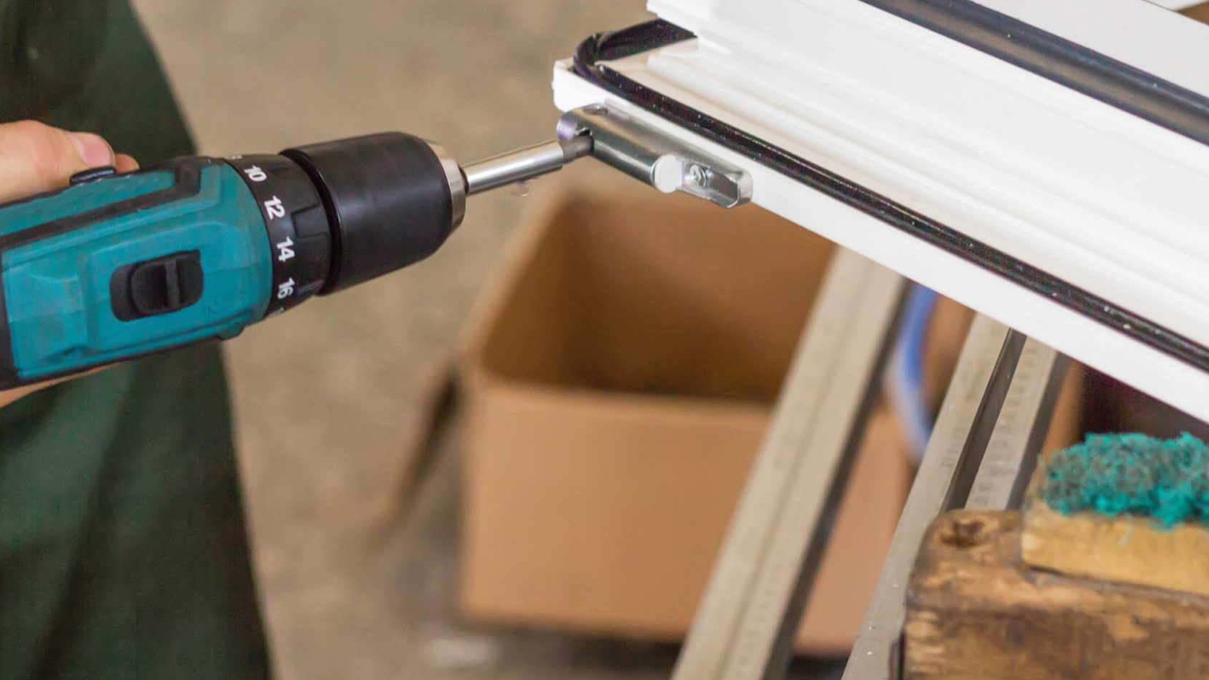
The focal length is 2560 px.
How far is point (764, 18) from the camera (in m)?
0.997
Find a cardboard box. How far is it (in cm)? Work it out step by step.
Location: (645, 419)
Edges: (642, 637), (649, 193)
Size in the image = √((649 − 642)² + (637 − 193)²) = 444 px
Actual size ≈ 35.0 cm
Depth = focal length × actual size ÷ size in the image = 2560 × 35.0 ÷ 444 = 201.8 cm
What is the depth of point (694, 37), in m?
1.036
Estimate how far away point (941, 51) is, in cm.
93.3
